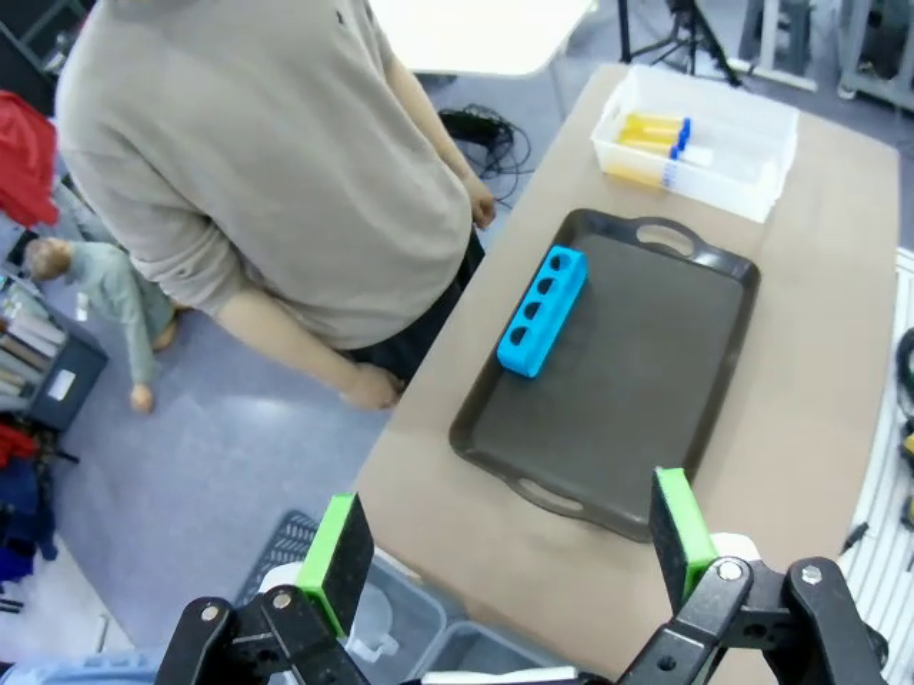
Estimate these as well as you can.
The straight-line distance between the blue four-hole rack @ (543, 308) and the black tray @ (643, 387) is 15.7 cm.
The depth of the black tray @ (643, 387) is 60.8 cm.
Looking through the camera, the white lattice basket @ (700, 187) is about 66.5 cm away.
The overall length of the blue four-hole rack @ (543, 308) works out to 17.7 cm.
